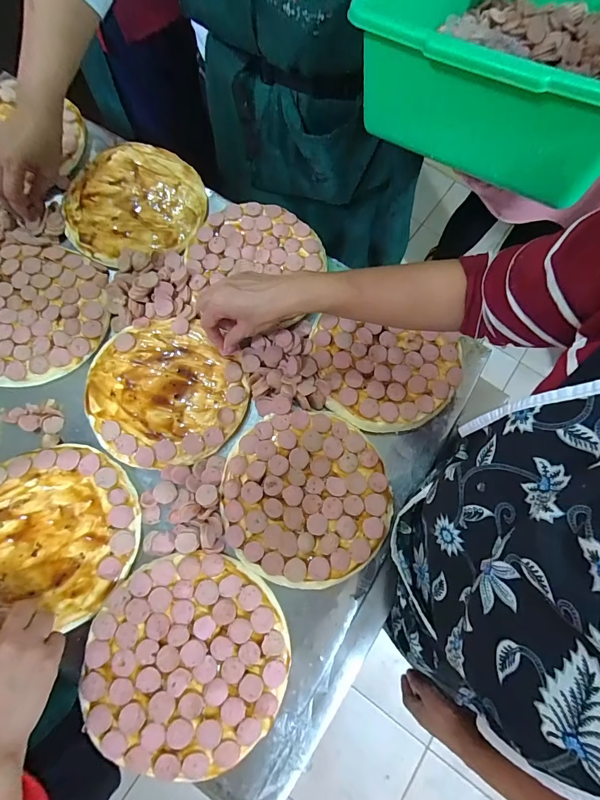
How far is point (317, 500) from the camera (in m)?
0.435
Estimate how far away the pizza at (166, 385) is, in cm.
47.5
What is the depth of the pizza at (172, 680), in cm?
38.5
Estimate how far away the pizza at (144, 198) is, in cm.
55.2
